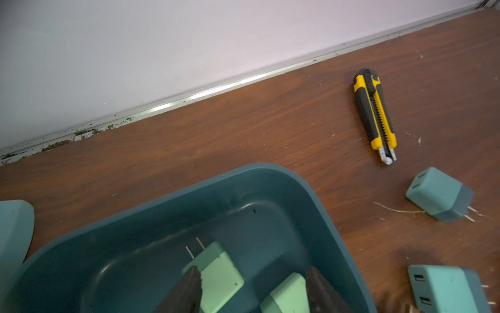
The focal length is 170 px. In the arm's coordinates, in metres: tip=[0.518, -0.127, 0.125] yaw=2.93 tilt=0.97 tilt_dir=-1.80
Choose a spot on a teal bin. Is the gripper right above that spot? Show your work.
Teal bin: pixel (270, 184)
Where the gripper would land: (248, 271)
Offset right in the picture: about 0.022 m
Offset up in the picture: about 0.072 m
Picture right, in the arm's axes = (cos(yaw), sin(yaw)) = (cos(2.93), sin(2.93)) = (-0.978, 0.210)
Picture up, in the arm's axes = (-sin(yaw), cos(yaw)) = (-0.210, -0.978)
Move = offset right * picture right + offset up * picture up = 0.022 * (-0.978, 0.210) + 0.072 * (-0.210, -0.978) = (-0.037, -0.066) m
New position = tip + move = (0.518, -0.127) + (-0.037, -0.066) = (0.481, -0.193) m
Length of the move = sqrt((-0.037)^2 + (-0.066)^2) = 0.076 m
Lined up (within 0.02 m)? 0.076 >= 0.02, so no
